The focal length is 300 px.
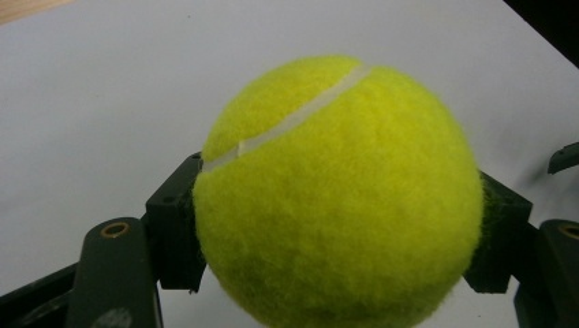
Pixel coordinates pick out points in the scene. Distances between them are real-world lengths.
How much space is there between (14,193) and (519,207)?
0.798ft

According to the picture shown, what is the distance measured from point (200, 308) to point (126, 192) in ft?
0.286

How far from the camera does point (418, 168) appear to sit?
0.041 metres

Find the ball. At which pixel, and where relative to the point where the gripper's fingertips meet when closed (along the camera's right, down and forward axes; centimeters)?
[342,198], offset (-0.3, 0.3, -7.3)

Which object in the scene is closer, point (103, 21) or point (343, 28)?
point (103, 21)

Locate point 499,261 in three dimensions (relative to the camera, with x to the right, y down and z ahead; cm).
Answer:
(5.3, 2.5, 7.4)

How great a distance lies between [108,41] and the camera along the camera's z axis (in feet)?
0.731

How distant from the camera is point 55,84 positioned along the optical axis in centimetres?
20.3

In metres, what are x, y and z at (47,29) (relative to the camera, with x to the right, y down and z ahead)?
(-0.176, -0.098, 0.214)

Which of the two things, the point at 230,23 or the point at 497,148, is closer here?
the point at 230,23

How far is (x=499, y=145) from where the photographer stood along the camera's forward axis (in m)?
0.292

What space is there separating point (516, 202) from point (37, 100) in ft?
0.857

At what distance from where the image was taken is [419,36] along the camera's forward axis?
317 mm

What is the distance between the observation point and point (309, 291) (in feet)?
0.142

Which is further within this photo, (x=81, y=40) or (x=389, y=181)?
(x=81, y=40)

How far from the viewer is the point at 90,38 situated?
0.722 ft

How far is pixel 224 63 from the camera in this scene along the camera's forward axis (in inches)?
9.56
